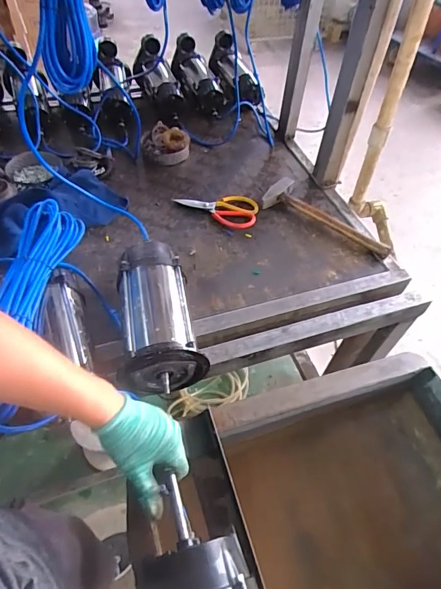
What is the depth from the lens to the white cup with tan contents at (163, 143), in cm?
110.2
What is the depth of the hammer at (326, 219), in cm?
95.5
